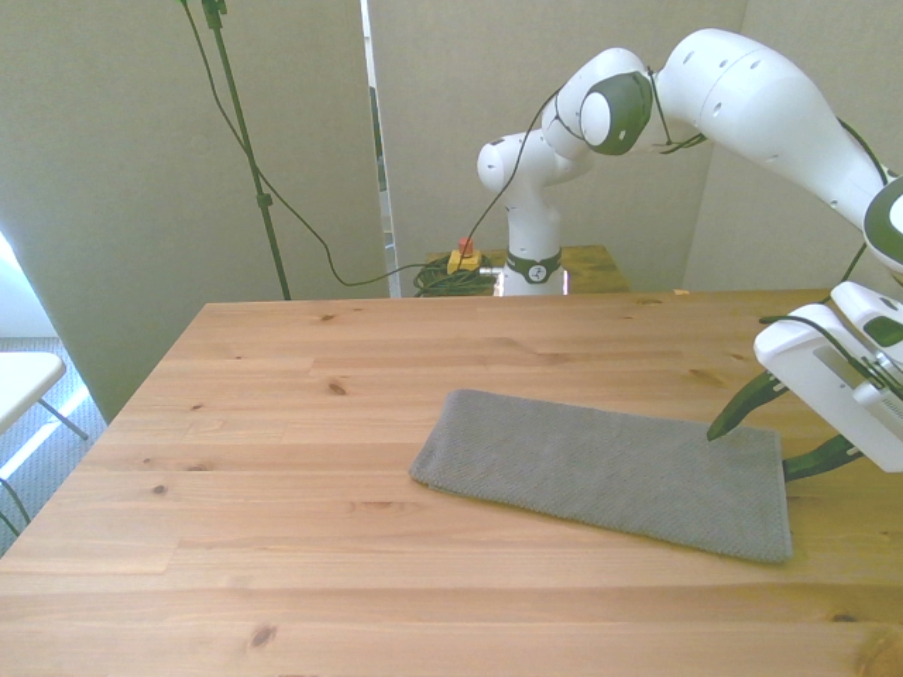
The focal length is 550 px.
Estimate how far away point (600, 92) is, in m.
0.73
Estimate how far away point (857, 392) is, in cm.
51.6
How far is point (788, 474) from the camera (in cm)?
58.4
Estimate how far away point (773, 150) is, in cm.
62.1
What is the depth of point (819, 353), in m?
0.51
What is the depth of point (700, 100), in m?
0.65
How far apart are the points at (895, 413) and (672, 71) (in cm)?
46.5
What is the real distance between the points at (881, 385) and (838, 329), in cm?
8.0
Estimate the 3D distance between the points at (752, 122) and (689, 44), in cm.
14.1
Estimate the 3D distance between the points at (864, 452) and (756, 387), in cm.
12.1
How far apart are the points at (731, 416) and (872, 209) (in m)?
0.23
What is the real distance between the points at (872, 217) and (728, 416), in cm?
22.9
